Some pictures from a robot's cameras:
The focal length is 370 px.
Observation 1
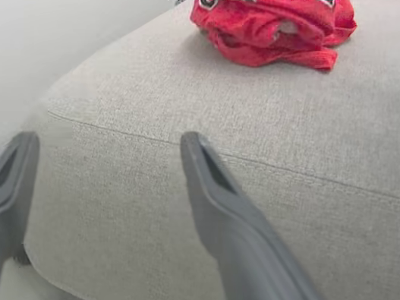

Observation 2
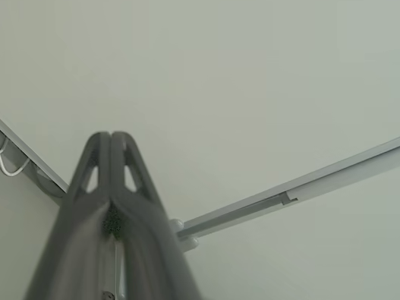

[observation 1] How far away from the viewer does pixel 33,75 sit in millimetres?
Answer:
721
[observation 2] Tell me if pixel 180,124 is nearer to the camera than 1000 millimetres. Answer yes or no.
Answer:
Yes
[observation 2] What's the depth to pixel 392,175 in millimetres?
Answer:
920
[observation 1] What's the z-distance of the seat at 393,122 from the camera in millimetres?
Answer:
314
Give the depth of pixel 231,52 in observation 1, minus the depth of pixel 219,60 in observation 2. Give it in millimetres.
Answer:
-320
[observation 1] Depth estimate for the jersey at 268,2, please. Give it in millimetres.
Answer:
340
